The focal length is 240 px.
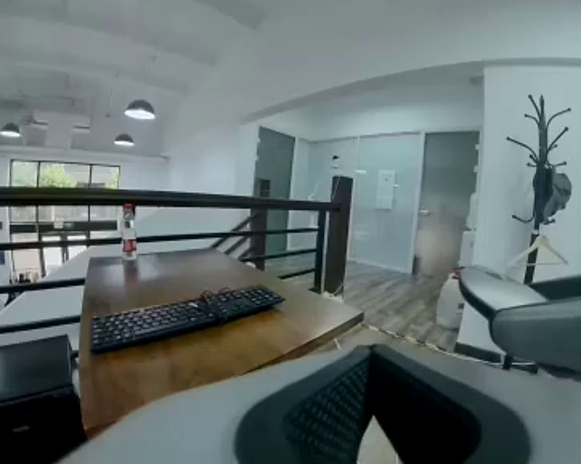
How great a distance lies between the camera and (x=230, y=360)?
42.1 cm

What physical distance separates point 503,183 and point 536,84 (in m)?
0.737

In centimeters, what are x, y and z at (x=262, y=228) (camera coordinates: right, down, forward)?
(-38.2, -4.3, 337.6)

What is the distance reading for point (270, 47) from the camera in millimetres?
3003

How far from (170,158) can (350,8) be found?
5.837 meters

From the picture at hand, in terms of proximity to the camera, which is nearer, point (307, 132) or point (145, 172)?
point (307, 132)

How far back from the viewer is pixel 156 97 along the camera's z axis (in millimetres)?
5243

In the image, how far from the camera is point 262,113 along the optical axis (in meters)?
3.258

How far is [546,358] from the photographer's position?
0.217 feet

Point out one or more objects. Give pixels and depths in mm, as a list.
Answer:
- keyboard (183, 315): 525 mm

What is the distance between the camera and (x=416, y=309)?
7.365 feet

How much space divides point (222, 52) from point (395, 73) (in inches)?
148.12

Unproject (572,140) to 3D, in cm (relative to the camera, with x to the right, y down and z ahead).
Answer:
(160.9, -57.9, 75.5)

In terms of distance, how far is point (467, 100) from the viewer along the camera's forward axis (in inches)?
106.68

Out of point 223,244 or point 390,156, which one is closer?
point 223,244

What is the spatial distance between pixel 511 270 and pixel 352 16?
109.41 inches

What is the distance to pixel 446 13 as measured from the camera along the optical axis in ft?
4.102

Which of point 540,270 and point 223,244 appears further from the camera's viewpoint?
point 223,244
